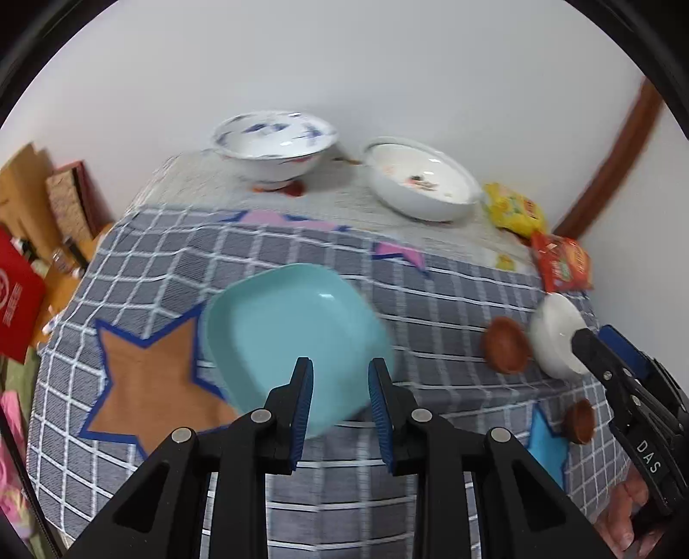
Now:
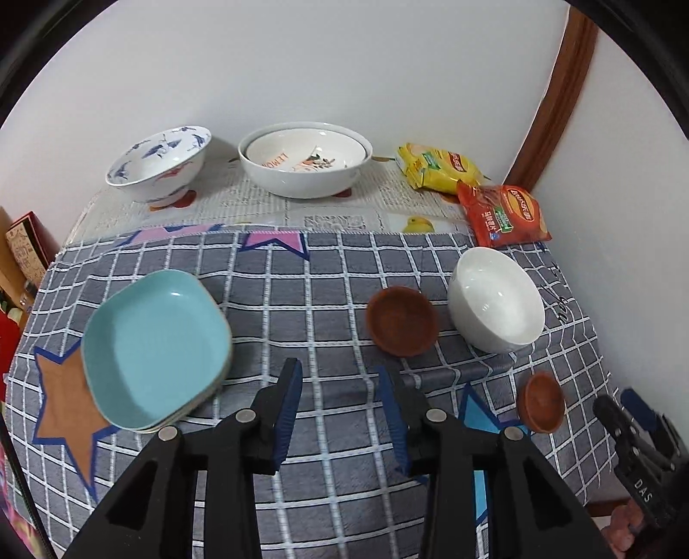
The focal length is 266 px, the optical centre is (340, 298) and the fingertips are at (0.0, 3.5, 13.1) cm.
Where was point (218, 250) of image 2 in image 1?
[349, 253]
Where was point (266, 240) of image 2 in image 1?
[393, 252]
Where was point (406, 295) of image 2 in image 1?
[511, 325]
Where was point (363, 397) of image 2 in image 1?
[478, 404]
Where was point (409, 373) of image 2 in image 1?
[507, 387]
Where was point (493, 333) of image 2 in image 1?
[566, 363]
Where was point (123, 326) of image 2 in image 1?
[249, 318]
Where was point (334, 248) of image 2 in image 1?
[449, 272]
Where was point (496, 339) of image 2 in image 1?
[566, 368]
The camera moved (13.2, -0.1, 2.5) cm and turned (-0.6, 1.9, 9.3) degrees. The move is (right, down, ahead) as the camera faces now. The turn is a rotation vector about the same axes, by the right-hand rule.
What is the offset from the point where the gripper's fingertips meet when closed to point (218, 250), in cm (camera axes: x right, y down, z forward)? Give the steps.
Match in image 1: (349, 253)
Lens distortion: too large to triangulate
Depth by eye ≈ 27.9 cm
Right of the camera ≈ -13.9 cm
Down from the camera ≈ -5.6 cm
Offset = (right, down, depth) - fingertips = (-13.9, -5.6, 27.9) - (0.0, 3.5, 13.1) = (-13.9, -9.1, 14.8) cm
Is that point where the fingertips would close? no
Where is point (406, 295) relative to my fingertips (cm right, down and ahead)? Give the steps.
Match in image 1: (511, 325)
Lens distortion: too large to triangulate
Depth by eye ≈ 25.4 cm
Right of the camera ≈ 6.5 cm
Down from the camera ≈ -0.4 cm
Offset = (right, down, depth) - fingertips = (6.5, -0.4, 25.4) - (0.0, 3.5, 13.1) = (6.5, -3.9, 12.3) cm
Is that point where the fingertips would close? no
